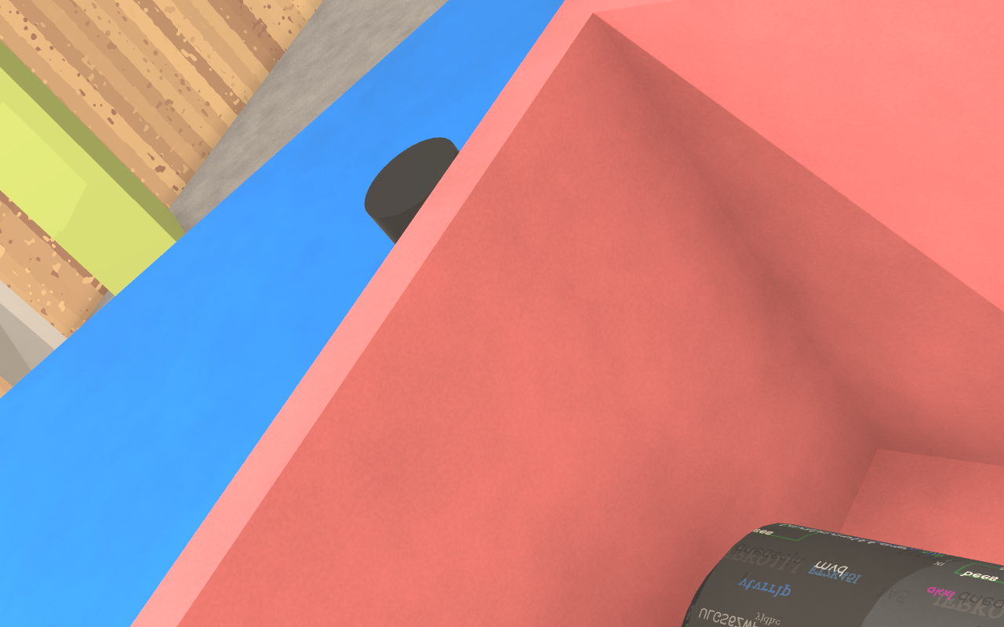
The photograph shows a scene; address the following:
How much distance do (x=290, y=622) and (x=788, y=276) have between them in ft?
0.525

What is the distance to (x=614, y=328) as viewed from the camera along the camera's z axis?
30.8 centimetres

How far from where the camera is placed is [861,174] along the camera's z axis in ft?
0.968

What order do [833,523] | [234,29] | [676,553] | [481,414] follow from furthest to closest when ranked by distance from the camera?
1. [234,29]
2. [833,523]
3. [676,553]
4. [481,414]

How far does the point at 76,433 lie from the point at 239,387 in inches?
4.56

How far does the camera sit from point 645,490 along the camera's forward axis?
1.044 ft

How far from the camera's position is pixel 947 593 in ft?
0.890

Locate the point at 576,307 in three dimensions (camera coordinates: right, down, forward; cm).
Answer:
(1.6, -0.1, 29.8)

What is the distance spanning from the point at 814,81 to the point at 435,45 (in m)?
0.495

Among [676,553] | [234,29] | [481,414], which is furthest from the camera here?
[234,29]

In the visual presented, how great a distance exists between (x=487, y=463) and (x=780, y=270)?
104 millimetres

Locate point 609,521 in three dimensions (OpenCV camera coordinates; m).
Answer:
(0.025, 0.048, 0.310)

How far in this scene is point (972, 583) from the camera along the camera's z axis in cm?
27.3

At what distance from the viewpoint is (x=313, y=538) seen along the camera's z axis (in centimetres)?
25.2

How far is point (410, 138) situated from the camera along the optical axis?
694 mm

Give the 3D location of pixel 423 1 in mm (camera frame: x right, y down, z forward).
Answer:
(-186, -738, 3170)

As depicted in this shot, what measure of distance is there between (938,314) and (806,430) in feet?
0.187

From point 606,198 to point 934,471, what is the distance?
5.47 inches

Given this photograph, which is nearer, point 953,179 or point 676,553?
point 953,179

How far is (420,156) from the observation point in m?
0.368

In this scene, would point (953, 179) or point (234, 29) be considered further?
point (234, 29)

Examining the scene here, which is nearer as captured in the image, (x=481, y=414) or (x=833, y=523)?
(x=481, y=414)

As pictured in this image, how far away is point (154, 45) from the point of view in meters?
3.172
